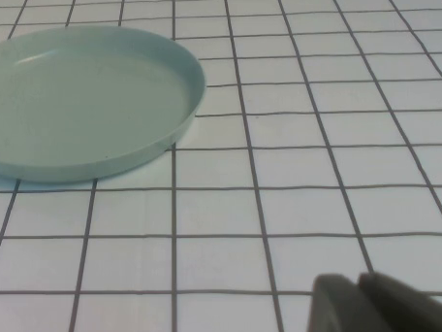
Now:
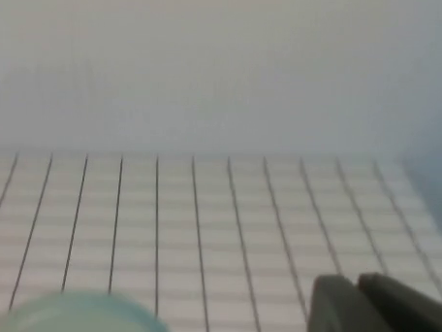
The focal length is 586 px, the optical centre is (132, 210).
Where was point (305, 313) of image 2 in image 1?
[357, 43]
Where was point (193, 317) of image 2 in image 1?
[218, 55]
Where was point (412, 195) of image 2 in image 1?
out of view
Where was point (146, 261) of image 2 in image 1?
[162, 14]
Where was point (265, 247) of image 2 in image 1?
out of view
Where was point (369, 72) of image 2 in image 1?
out of view
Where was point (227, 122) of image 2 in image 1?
out of view
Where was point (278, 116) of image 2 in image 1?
out of view
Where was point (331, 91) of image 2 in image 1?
out of view
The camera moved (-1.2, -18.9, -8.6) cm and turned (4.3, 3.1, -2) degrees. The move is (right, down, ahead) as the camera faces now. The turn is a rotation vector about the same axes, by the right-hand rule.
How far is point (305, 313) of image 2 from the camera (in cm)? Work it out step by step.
In image 1: (357, 43)
Lens distortion: small
Corrected for the turn = (357, 43) rotated by (-4.3, -3.1, 2) degrees = (322, 99)
Disparity in y = 99 - 313 = -214 px
Pixels from centre = 99 - 210 = -111 px
Depth = (focal length · move down - pixels from centre · move ahead) / disparity = (586 · (-18.9) - (-111) · (-8.6)) / (-214) = (-11075.4 - 954.6) / (-214) = -12030 / (-214) = 56.2 cm
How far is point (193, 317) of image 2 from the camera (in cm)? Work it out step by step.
In image 1: (218, 55)
Lens distortion: small
Corrected for the turn = (218, 55) rotated by (-4.3, -3.1, 2) degrees = (189, 105)
Disparity in y = 105 - 317 = -212 px
Pixels from centre = 105 - 210 = -105 px
Depth = (focal length · move down - pixels from centre · move ahead) / disparity = (586 · (-18.9) - (-105) · (-8.6)) / (-212) = (-11075.4 - 903) / (-212) = -11978.4 / (-212) = 56.5 cm
